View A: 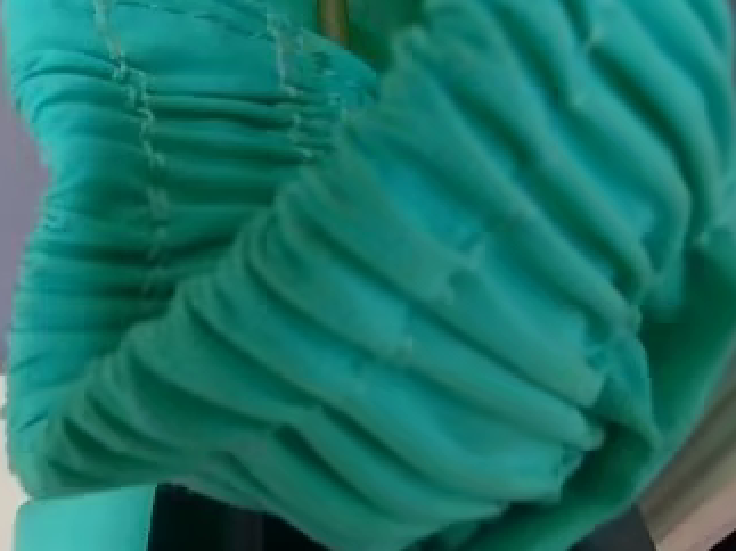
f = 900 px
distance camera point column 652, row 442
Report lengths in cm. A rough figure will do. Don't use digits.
Seven centimetres.
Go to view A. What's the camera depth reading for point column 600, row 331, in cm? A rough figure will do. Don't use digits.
Six centimetres.
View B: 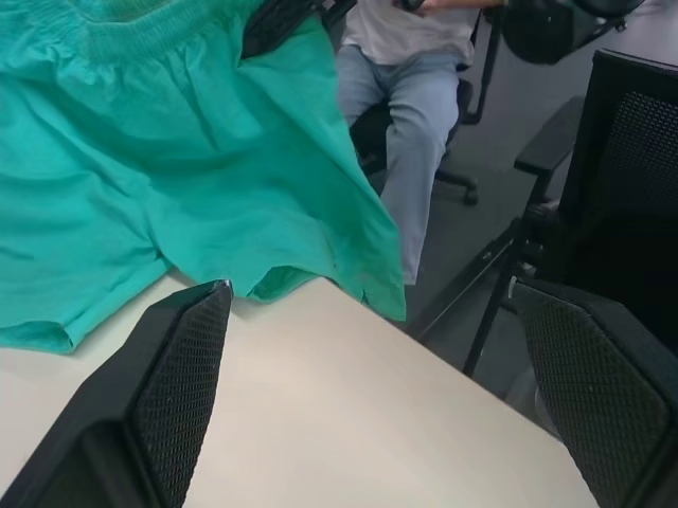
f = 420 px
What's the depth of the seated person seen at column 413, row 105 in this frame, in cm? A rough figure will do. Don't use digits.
One hundred thirteen centimetres.
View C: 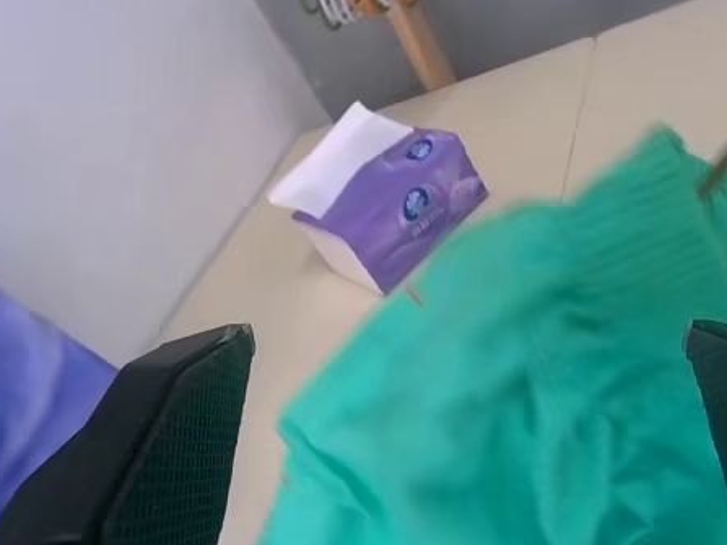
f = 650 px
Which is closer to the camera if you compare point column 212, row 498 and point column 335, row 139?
Point column 212, row 498.
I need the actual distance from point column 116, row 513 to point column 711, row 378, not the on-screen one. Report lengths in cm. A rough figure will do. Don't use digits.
Eight centimetres.
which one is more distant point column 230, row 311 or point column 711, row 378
Point column 230, row 311.
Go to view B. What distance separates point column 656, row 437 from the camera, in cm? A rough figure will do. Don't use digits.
Six centimetres.
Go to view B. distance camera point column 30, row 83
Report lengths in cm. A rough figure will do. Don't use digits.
Twenty-seven centimetres.
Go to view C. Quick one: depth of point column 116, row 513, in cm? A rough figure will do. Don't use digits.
Six centimetres.
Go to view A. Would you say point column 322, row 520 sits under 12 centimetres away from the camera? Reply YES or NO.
YES.
